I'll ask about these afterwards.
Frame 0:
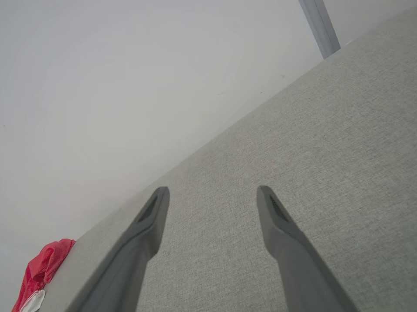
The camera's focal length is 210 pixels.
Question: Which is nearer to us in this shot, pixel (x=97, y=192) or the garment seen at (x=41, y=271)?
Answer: the garment seen at (x=41, y=271)

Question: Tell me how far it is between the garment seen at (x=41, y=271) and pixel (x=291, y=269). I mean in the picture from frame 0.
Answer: roughly 702 millimeters

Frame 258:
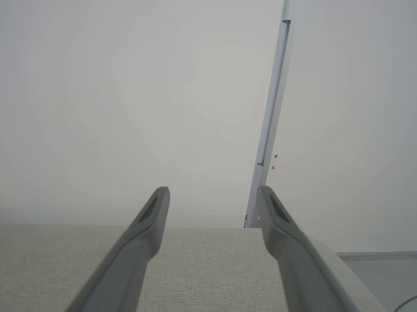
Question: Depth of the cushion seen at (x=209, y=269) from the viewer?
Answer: roughly 357 millimeters

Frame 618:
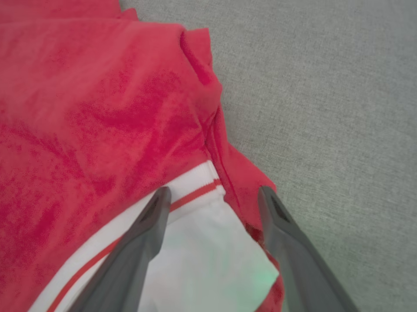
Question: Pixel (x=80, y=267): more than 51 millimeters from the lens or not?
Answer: yes

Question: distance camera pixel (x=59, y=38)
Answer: roughly 146 millimeters

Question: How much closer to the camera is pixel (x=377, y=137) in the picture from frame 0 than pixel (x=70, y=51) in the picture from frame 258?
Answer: 256 millimeters

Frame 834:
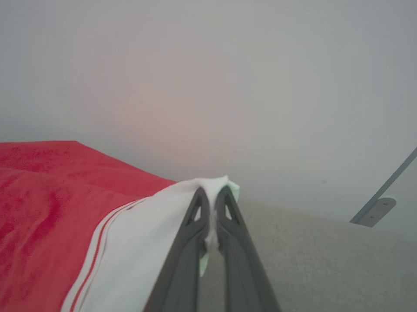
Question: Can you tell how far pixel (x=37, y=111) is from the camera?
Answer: roughly 439 millimeters

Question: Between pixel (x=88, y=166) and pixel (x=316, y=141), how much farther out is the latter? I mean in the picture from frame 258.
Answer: roughly 114 millimeters

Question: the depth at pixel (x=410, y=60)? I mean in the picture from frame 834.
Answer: roughly 280 millimeters

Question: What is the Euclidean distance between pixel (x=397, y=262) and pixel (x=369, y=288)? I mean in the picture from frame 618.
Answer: roughly 25 millimeters

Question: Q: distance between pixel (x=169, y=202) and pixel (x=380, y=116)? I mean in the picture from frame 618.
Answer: roughly 168 millimeters

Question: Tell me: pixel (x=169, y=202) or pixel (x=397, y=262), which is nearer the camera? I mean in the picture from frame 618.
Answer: pixel (x=169, y=202)

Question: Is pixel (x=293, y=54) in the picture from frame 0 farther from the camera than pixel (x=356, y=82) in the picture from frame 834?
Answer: yes

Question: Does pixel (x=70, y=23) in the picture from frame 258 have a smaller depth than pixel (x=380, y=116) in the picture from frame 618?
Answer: no

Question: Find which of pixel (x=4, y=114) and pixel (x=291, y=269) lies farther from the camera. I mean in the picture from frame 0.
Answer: pixel (x=4, y=114)

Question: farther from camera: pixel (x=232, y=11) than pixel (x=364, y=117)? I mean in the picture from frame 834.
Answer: no

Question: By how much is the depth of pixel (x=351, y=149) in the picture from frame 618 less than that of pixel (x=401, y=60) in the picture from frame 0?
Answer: 103 millimeters

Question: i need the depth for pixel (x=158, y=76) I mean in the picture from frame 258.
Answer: roughly 499 millimeters

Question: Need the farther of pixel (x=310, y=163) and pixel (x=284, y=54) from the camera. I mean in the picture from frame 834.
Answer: pixel (x=310, y=163)

